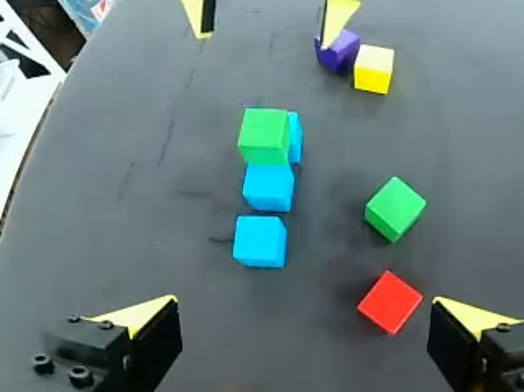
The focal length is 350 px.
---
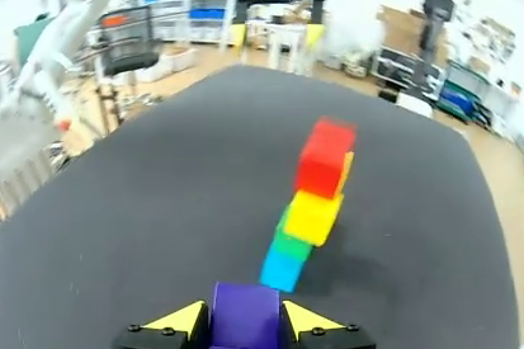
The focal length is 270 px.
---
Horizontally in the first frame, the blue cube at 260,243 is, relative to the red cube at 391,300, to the left.
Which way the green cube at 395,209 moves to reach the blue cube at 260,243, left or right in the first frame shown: left.
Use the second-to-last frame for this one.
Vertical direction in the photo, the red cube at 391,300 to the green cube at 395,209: up.
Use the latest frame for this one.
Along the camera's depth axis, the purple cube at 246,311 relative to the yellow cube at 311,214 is closer.
